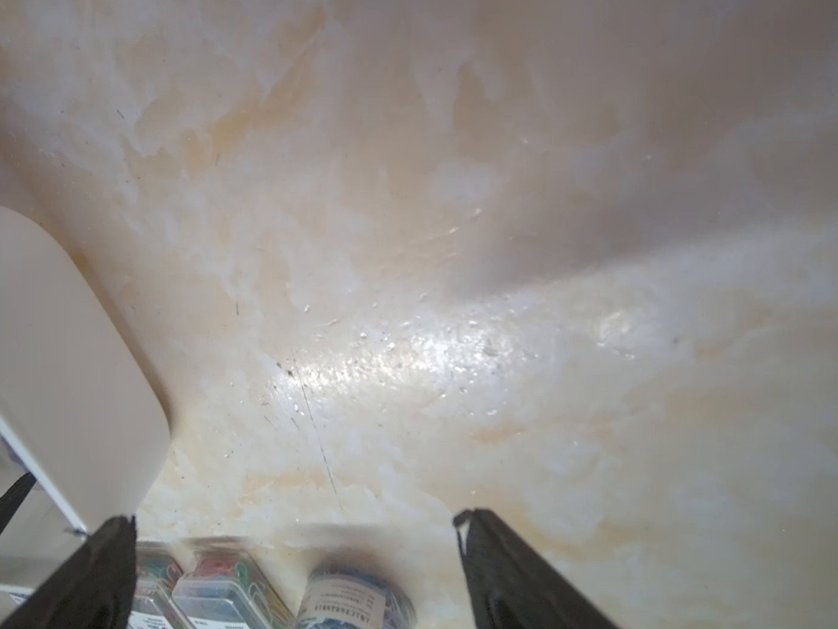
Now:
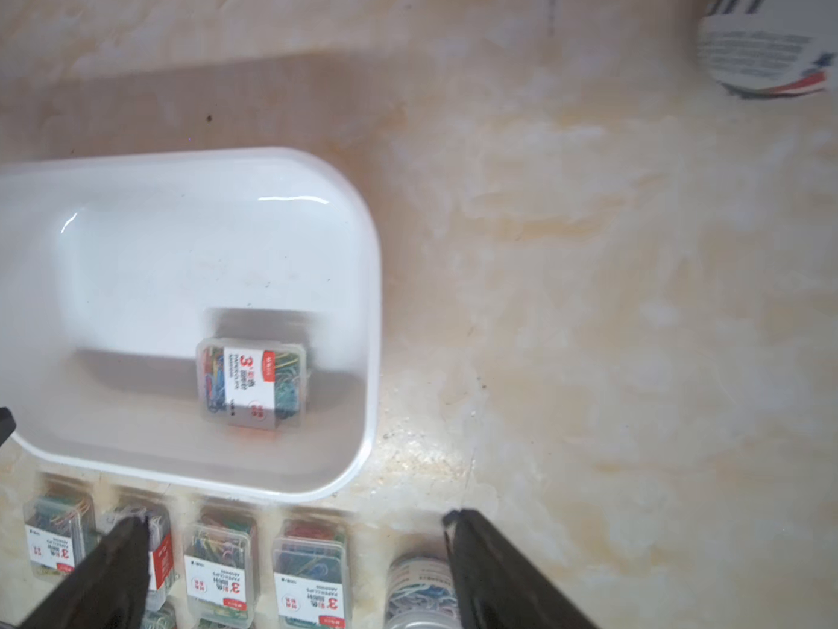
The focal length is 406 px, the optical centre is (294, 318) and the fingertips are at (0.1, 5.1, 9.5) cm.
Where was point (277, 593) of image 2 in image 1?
out of view
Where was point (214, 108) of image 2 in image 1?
out of view
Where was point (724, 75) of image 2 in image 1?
out of view
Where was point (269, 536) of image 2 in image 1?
[181, 575]
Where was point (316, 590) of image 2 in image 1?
out of view
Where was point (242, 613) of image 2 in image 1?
out of view
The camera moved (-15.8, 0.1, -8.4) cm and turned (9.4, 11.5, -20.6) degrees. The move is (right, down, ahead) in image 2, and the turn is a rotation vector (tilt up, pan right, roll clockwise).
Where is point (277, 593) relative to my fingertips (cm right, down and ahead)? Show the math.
In image 1: out of view, so can't triangulate
Depth ~ 28.3 cm
Right of the camera ~ -1.2 cm
Down from the camera ~ 18.0 cm
Offset = (right, down, depth) - fingertips = (-1.2, 18.0, 28.3) - (0.1, 5.1, 9.5) = (-1.3, 12.9, 18.8) cm
Would the fingertips close on that exact spot? no
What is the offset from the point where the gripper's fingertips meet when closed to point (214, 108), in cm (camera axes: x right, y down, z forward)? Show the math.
In image 1: out of view, so can't triangulate
Depth ~ 25.2 cm
Right of the camera ~ -5.0 cm
Down from the camera ~ -12.1 cm
Offset = (right, down, depth) - fingertips = (-5.0, -12.1, 25.2) - (0.1, 5.1, 9.5) = (-5.1, -17.2, 15.7) cm
Would the fingertips close on that exact spot? no
